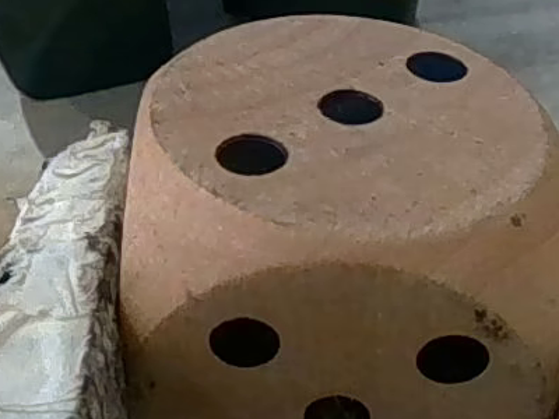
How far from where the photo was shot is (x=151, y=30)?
1.310 metres

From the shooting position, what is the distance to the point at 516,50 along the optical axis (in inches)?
53.72

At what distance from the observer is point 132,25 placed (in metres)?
1.292

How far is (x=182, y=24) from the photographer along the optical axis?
143.8cm
